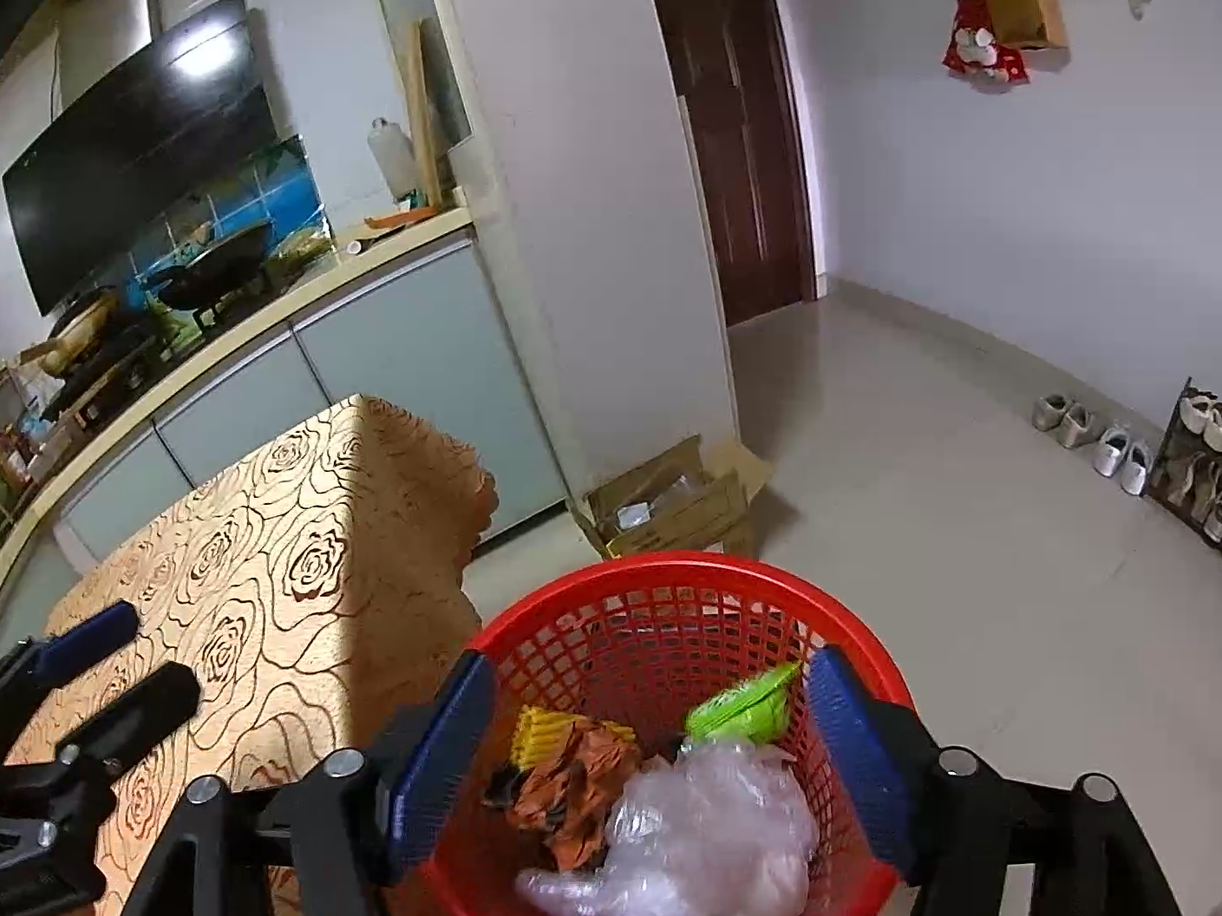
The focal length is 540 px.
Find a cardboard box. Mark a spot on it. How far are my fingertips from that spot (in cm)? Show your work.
Where the fingertips would meet: at (657, 670), depth ≈ 12.9 cm
Cardboard box: at (707, 514), depth ≈ 92.1 cm
Forward = object depth - fingertip depth = 92.1 - 12.9 = 79.2 cm
Right of the fingertips ≈ 9.3 cm
Down from the fingertips ≈ -5.1 cm
Distance = √(forward² + right² + down²) = √(79.2² + 9.3² + (-5.1)²) = 79.9 cm
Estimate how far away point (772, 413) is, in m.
1.47
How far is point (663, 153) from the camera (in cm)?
66.7
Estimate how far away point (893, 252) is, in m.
1.62
